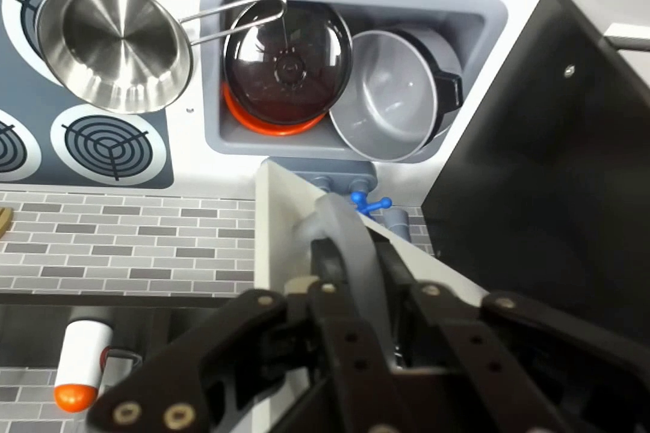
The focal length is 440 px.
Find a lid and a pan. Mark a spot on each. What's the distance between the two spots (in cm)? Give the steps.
Lid: pixel (289, 67), depth ≈ 40.4 cm
Pan: pixel (117, 57), depth ≈ 37.9 cm
Difference across the image ≈ 14.8 cm
Depth difference = 40.4 - 37.9 = 2.5 cm
Distance = sqrt(difference across the image^2 + depth difference^2) = sqrt(14.8^2 + 2.5^2) = 15.0 cm
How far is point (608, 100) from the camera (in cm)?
29.1
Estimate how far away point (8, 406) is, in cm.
36.9
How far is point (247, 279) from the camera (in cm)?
47.3
